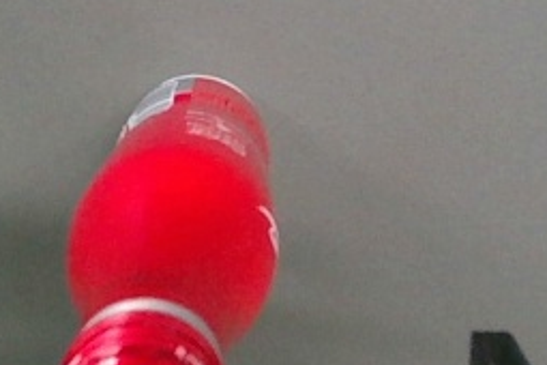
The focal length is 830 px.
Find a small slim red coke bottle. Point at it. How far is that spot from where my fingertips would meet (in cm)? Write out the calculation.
Where the fingertips would meet: pixel (217, 348), depth ≈ 15.5 cm
Small slim red coke bottle: pixel (176, 232), depth ≈ 15.6 cm
Ahead = object depth − fingertip depth = 15.6 − 15.5 = 0.1 cm
Right of the fingertips ≈ -0.8 cm
Down from the fingertips ≈ -2.1 cm
Distance = √(ahead² + right² + down²) = √(0.1² + (-0.8)² + (-2.1)²) = 2.2 cm
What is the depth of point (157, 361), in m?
0.115
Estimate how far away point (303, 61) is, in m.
0.312
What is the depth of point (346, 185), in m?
0.320
